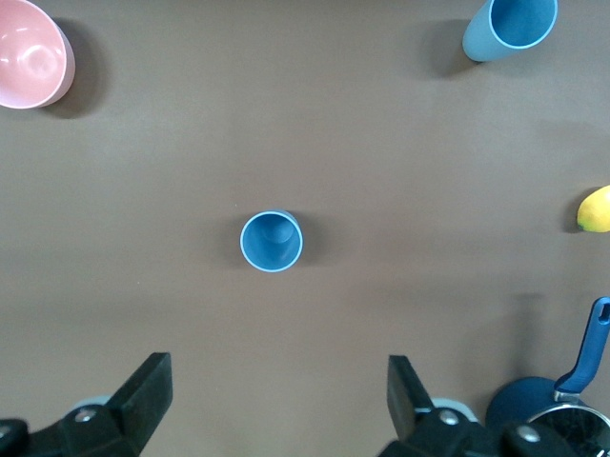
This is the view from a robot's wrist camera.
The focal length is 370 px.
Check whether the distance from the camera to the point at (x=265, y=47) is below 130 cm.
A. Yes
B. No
A

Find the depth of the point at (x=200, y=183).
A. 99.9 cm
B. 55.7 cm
B

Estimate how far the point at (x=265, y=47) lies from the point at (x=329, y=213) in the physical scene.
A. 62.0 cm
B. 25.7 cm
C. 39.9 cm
B

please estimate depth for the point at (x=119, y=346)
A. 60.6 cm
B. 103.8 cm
A

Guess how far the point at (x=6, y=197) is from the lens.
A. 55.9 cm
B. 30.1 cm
A

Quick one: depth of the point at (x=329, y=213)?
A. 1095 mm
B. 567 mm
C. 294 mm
B

